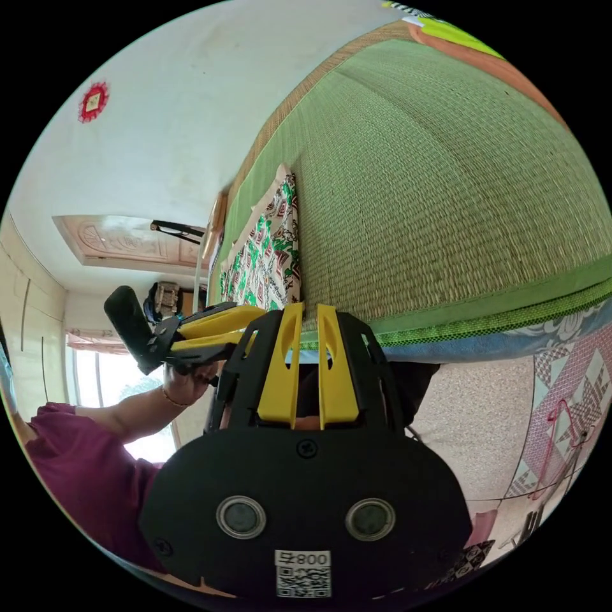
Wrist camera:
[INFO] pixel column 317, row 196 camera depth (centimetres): 24.3
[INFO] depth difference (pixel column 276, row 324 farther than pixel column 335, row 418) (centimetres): 4.0
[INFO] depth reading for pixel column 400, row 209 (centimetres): 13.4
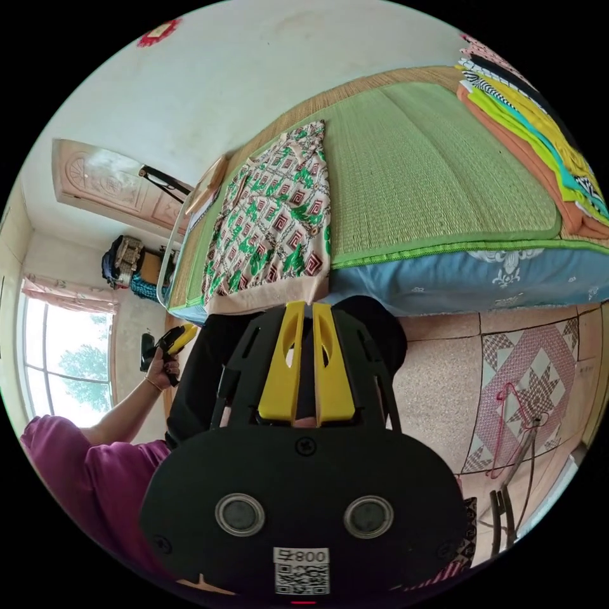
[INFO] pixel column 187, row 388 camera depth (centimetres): 33.4
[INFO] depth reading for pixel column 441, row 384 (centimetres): 55.1
